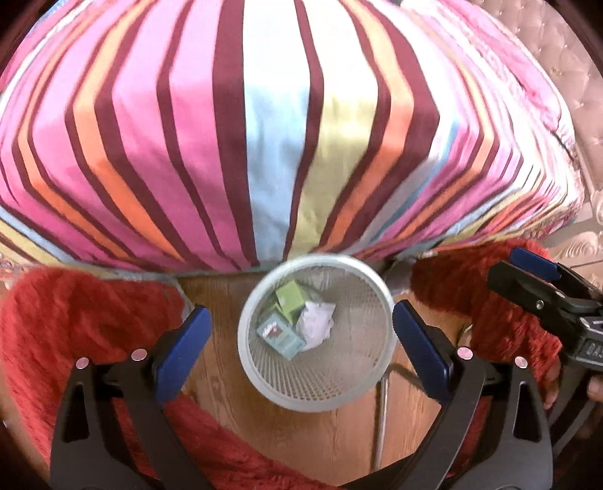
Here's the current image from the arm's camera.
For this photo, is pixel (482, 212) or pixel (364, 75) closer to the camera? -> Pixel (364, 75)
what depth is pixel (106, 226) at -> About 13.5 centimeters
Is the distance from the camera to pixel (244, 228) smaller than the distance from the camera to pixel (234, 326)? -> Yes
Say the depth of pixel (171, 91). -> About 7.3 centimeters
